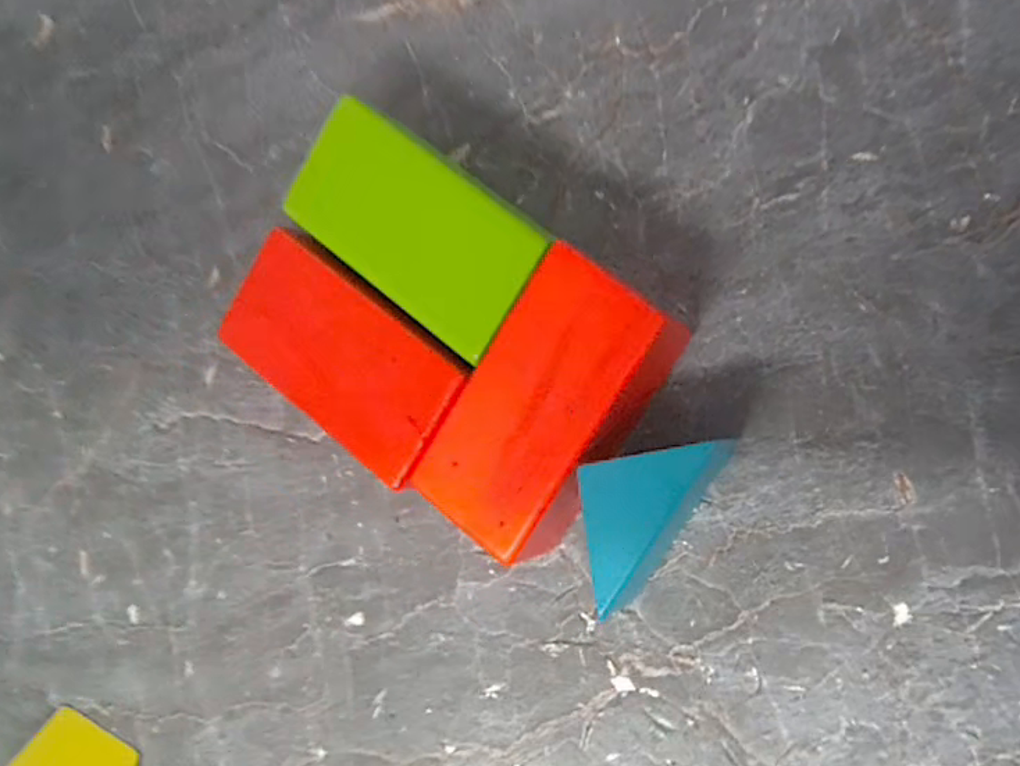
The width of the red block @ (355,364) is 30mm.
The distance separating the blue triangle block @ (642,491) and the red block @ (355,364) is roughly 70mm.
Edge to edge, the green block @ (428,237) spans 30mm.
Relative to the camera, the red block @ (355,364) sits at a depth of 210mm.
